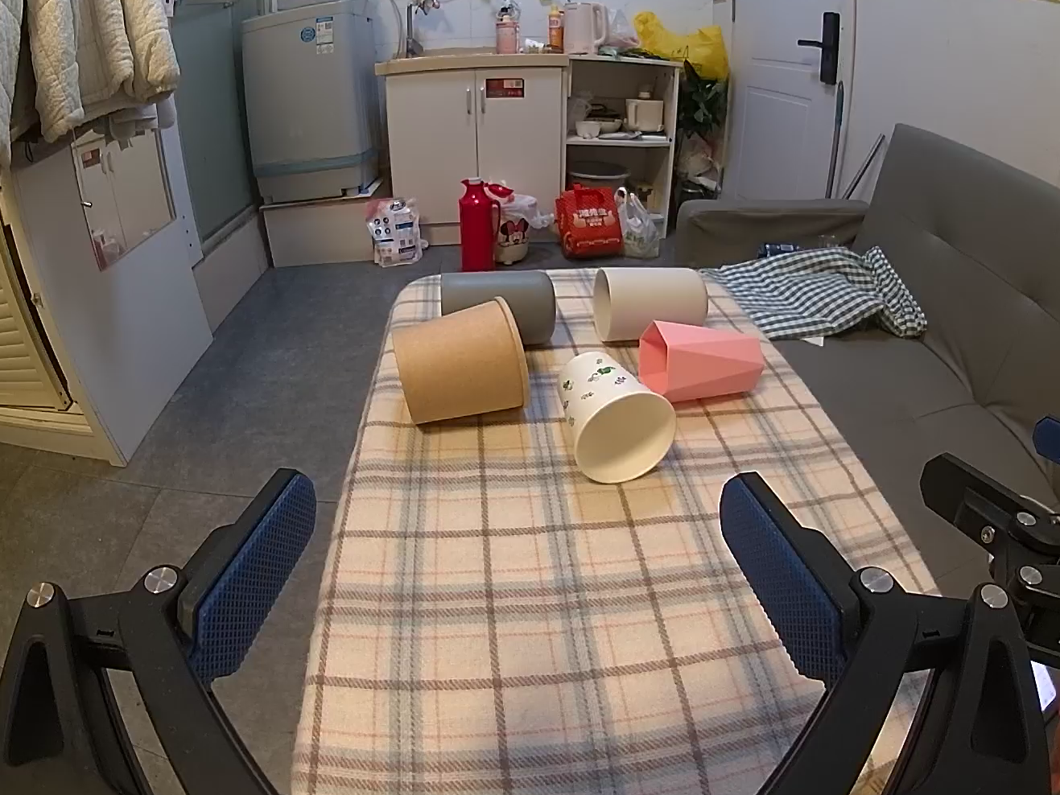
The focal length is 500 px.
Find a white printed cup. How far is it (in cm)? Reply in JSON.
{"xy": [621, 424], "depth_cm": 31.6}
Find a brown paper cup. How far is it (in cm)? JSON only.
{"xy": [460, 362], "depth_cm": 35.0}
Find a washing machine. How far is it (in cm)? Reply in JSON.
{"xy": [308, 57], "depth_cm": 155.2}
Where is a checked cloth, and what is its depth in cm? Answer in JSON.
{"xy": [541, 646], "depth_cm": 22.9}
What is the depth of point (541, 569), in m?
0.274
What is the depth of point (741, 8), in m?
1.704
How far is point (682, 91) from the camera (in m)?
1.920
